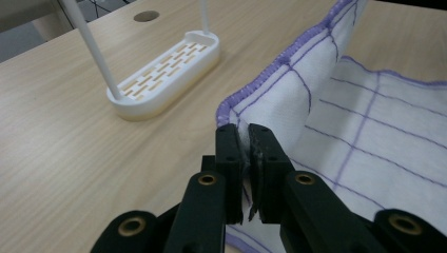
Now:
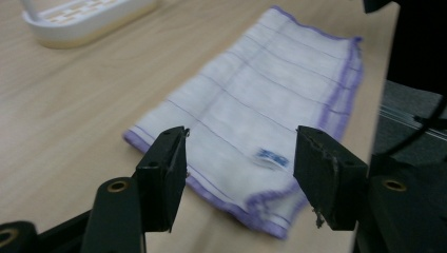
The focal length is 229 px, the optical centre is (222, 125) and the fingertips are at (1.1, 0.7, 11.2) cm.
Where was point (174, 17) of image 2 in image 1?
[240, 70]
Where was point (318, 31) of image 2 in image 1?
[402, 77]
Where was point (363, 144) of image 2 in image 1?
out of view
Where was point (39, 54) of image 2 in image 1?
[121, 129]
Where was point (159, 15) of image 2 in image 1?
[225, 69]
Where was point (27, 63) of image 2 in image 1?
[113, 142]
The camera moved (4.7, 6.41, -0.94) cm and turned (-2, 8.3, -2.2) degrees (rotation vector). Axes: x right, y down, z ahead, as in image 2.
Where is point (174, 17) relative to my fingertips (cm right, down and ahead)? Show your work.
Match in image 1: (240, 70)
Lens distortion: small
With the camera's turn undone = (240, 70) rotated by (2, -8.3, 2.2) degrees = (209, 62)
Parallax in y = 62 - 17 = 45 px
Pixels from centre = 62 - 125 = -63 px
Depth = (focal length * move down - pixels from centre * move ahead) / parallax = (229 * 6.41 - (-63) * (-0.94)) / 45 = (1467.89 - 59.22) / 45 = 1408.67 / 45 = 31.3 cm
Right of the camera ≈ -6.6 cm
Down from the camera ≈ -15.0 cm
Offset = (right, down, depth) - fingertips = (-6.6, -15.0, 31.3) - (1.1, 0.7, 11.2) = (-7.7, -15.7, 20.1) cm
Between the fingers? no
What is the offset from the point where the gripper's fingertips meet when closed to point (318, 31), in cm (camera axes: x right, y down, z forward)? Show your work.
Match in image 1: (402, 77)
Lens distortion: small
With the camera's turn undone = (402, 77) rotated by (2, -8.3, 2.2) degrees = (356, 79)
Parallax in y = 79 - 31 = 48 px
Pixels from centre = 79 - 125 = -46 px
Depth = (focal length * move down - pixels from centre * move ahead) / parallax = (229 * 6.41 - (-46) * (-0.94)) / 48 = (1467.89 - 43.24) / 48 = 1424.65 / 48 = 29.7 cm
Right of the camera ≈ 12.7 cm
Down from the camera ≈ -12.5 cm
Offset = (right, down, depth) - fingertips = (12.7, -12.5, 29.7) - (1.1, 0.7, 11.2) = (11.6, -13.2, 18.5) cm
Between the fingers? no
